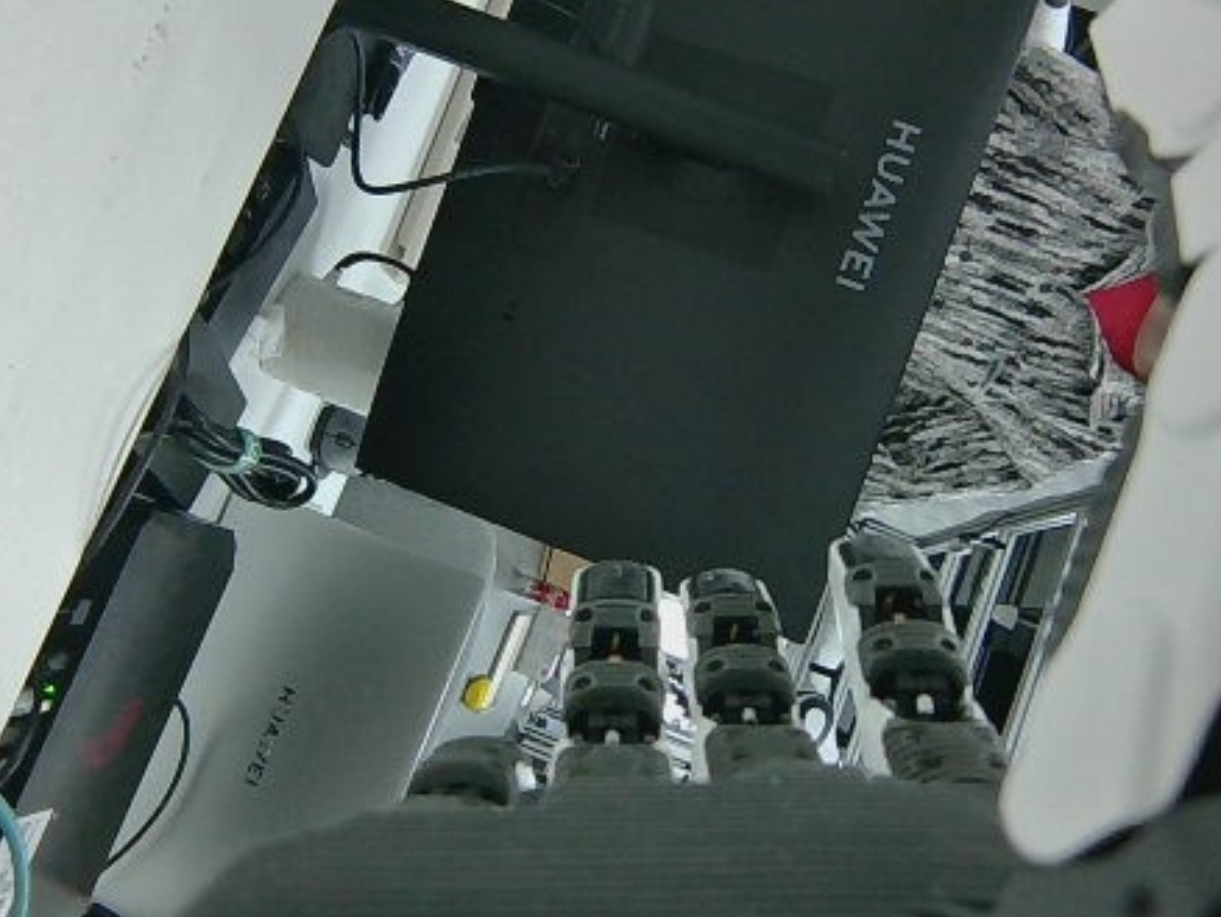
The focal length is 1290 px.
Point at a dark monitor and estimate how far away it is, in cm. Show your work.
Pixel: (653, 344)
Endpoints: (509, 72), (952, 233)
Apparent span = sqrt((952 - 509)^2 + (233 - 72)^2) = 471 px
Physical span: about 28.0 cm
Depth = focal length * physical span / apparent span = 1290 * 28.0 / 471 = 76.7 cm
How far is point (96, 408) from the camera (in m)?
0.54
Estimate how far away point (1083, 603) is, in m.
0.10
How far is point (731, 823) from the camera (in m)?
0.11
